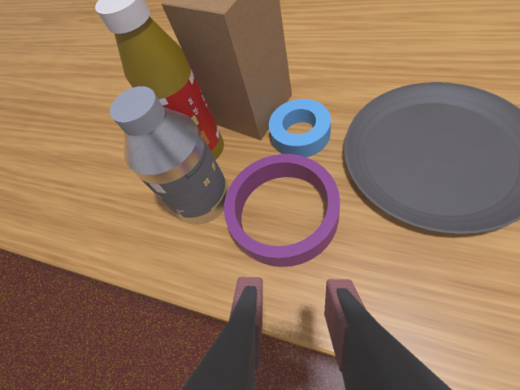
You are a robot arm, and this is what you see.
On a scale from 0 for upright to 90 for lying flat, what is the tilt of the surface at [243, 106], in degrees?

0 degrees

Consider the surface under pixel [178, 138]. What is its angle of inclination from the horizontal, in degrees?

58 degrees

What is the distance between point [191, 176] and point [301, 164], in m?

0.094 m

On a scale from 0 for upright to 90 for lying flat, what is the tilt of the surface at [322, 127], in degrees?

90 degrees

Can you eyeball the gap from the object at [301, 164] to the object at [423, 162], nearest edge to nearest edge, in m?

0.018 m

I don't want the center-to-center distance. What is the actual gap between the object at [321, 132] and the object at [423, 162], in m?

0.016 m

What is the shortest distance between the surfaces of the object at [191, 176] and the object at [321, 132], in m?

0.059 m

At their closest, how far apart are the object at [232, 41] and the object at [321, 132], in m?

0.005 m

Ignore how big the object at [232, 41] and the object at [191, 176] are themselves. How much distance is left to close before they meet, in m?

0.053 m

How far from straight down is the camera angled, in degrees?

31 degrees

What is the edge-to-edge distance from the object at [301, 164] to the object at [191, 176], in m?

0.007 m

